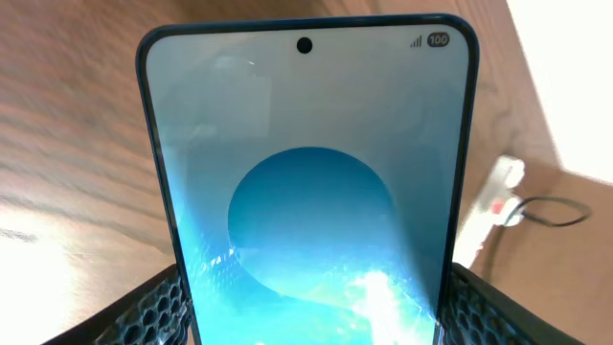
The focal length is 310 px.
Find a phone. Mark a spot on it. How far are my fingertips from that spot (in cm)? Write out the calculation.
Where the fingertips would meet: pixel (305, 283), depth ≈ 9.5 cm
Phone: pixel (307, 110), depth ≈ 7.2 cm
Forward = object depth - fingertip depth = 7.2 - 9.5 = -2.3 cm
Right of the fingertips ≈ 0.1 cm
Down from the fingertips ≈ -4.8 cm
Total distance = √(forward² + right² + down²) = √((-2.3)² + 0.1² + (-4.8)²) = 5.3 cm
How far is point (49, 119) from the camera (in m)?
0.145
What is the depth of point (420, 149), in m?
0.075
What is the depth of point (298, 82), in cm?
7.0
